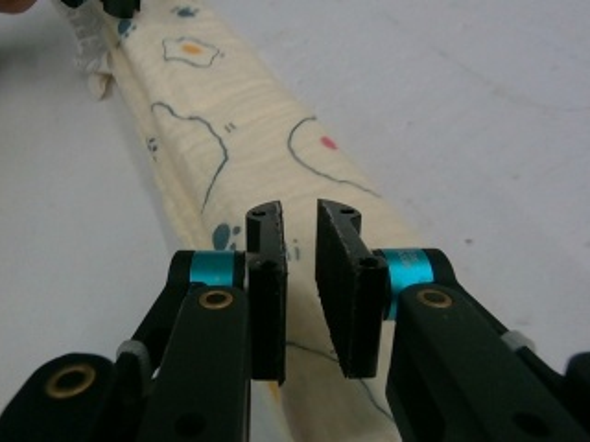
Operator: how far away is the spot at pixel (122, 54) from the camera in this shot
[mm]
Robot: ~239 mm
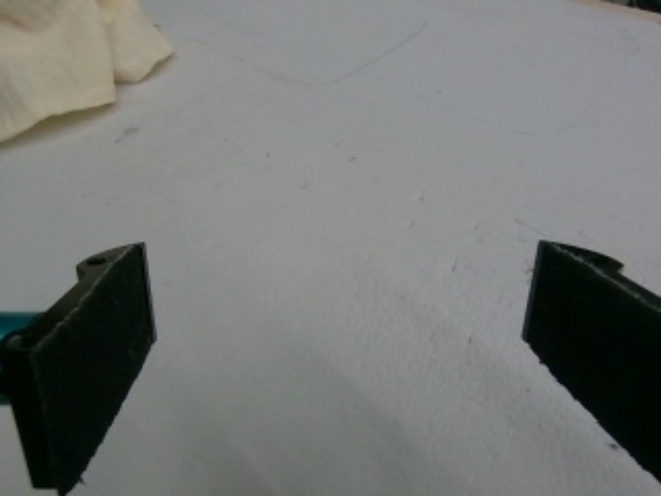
Operator: how far away is the spot at pixel (449, 428) from the camera in this shot
[mm]
Robot: ~143 mm
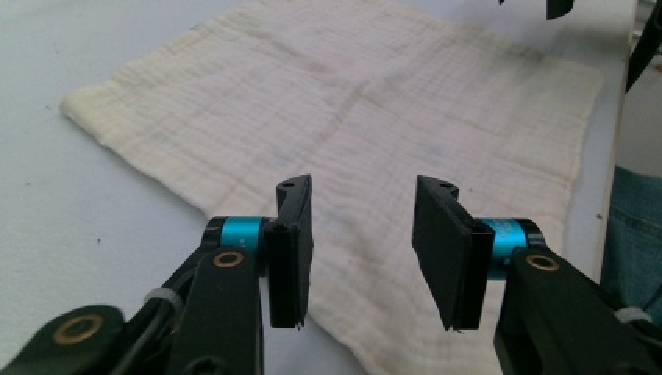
Operator: how far away is the spot at pixel (105, 258) from the camera in this shot
[mm]
Robot: ~151 mm
